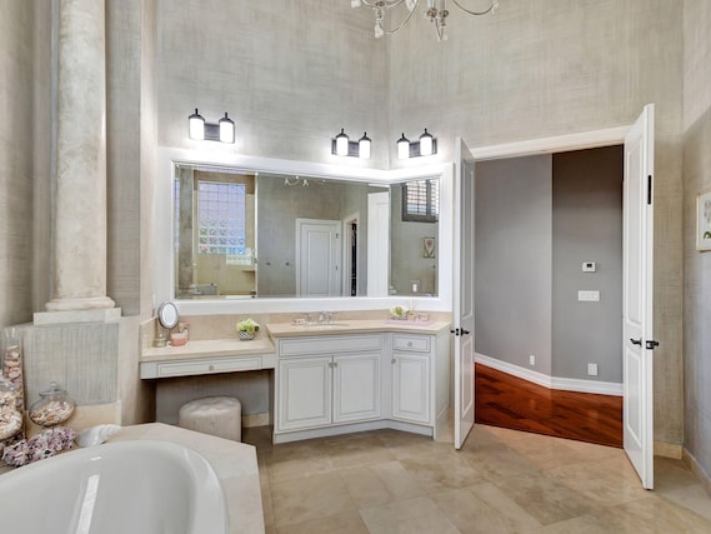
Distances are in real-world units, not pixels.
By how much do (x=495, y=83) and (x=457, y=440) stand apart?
2997 mm

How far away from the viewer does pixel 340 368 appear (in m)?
3.09

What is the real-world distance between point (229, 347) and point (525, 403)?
9.91 feet

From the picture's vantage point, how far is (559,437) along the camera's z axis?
3.10 metres

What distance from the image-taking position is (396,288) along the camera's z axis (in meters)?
3.73

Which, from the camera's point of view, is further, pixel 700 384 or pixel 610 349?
pixel 610 349

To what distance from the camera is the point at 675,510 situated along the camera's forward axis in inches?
82.7

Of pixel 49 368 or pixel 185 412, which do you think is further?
pixel 185 412

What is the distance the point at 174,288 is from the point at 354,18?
302 centimetres

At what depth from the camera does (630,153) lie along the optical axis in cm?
269

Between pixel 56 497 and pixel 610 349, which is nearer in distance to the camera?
pixel 56 497

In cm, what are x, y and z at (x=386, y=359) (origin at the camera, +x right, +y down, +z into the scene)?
(27, 78, 320)

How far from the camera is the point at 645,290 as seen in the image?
2.31 metres

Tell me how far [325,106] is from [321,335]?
2.14 meters

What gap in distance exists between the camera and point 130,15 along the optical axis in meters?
2.39

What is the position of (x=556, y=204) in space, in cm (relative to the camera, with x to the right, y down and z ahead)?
(240, -74, 444)

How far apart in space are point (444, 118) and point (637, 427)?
288 cm

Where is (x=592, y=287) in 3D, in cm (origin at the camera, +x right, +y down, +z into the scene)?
(268, 22, 420)

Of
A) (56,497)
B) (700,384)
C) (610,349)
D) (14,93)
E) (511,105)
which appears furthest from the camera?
(610,349)

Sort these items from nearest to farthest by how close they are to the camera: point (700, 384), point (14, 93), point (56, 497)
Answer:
1. point (56, 497)
2. point (14, 93)
3. point (700, 384)

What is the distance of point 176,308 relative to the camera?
311 centimetres

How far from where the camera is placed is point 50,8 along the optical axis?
217cm

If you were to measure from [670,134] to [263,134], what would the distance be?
3.24 metres
